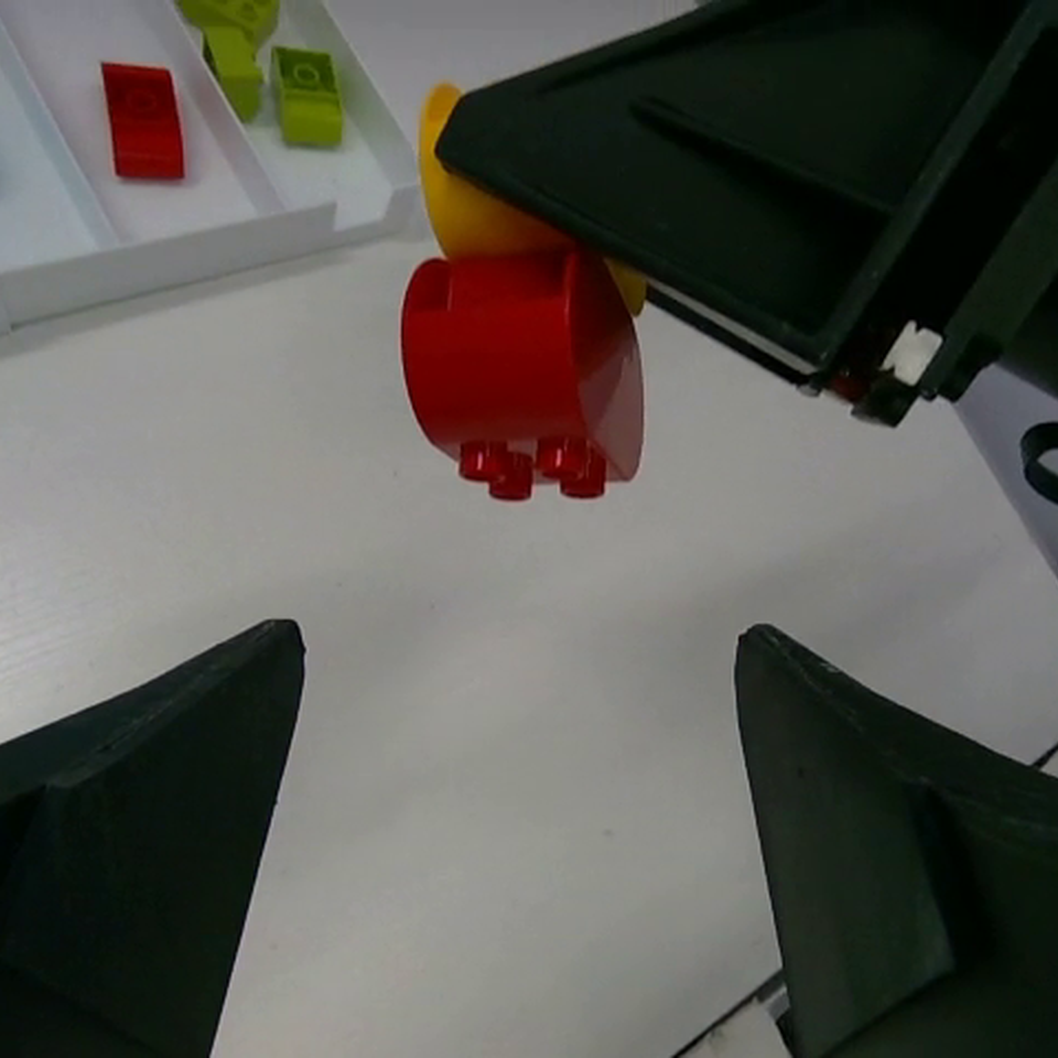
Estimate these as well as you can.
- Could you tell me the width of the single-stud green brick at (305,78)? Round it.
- ~3 centimeters
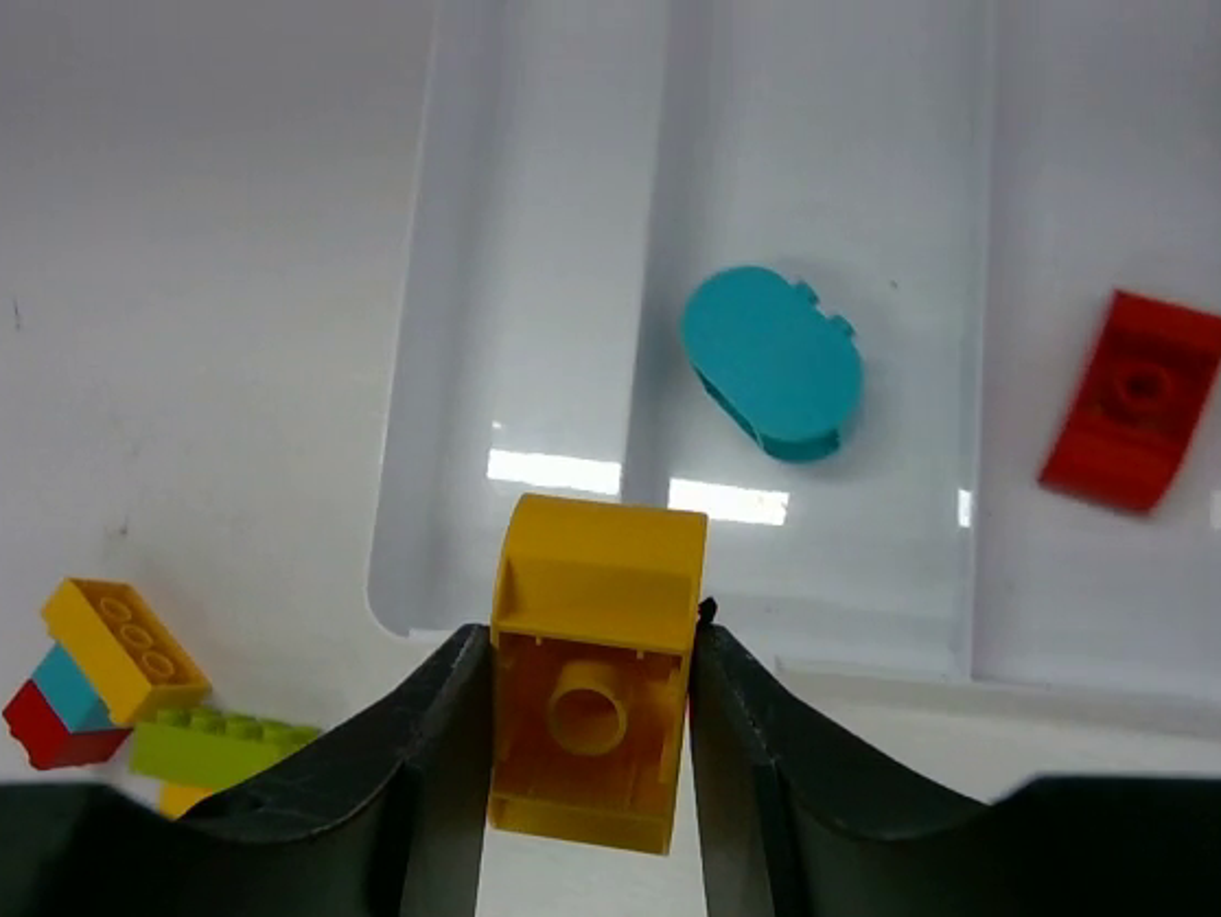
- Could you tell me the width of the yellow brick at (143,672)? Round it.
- ~4 centimeters
